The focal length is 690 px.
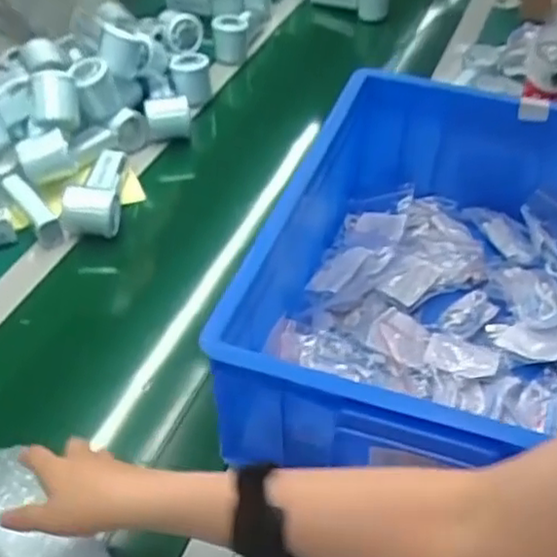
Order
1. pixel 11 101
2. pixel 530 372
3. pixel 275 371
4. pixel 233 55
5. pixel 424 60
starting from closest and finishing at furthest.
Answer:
pixel 275 371 → pixel 530 372 → pixel 11 101 → pixel 233 55 → pixel 424 60

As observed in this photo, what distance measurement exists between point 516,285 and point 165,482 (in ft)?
1.569

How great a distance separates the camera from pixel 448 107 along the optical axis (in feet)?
2.689

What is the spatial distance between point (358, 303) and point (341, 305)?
2.2 cm

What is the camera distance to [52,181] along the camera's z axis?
0.887 m

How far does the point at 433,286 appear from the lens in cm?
75.6

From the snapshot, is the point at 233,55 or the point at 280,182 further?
the point at 280,182

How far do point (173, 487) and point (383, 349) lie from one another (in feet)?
1.025

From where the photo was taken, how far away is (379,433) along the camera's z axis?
0.491m

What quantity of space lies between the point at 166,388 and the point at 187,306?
0.538 ft

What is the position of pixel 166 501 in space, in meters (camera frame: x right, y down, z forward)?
(-0.070, 0.139, 0.423)

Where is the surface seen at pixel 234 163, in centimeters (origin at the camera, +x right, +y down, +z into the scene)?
(-7.5, -19.5, 120.4)

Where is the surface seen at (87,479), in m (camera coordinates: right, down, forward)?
(-0.125, 0.131, 0.446)

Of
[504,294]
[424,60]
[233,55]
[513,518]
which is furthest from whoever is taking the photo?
[424,60]

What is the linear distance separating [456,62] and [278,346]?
82.4 centimetres

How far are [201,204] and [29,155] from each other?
11.79 inches

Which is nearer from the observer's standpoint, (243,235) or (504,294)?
(504,294)

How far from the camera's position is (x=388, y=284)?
2.433ft

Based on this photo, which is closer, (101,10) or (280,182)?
(101,10)

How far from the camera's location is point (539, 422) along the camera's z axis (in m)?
0.624

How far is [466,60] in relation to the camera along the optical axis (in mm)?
1104

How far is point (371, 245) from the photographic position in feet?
2.528

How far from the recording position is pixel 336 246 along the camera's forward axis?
80.1 cm
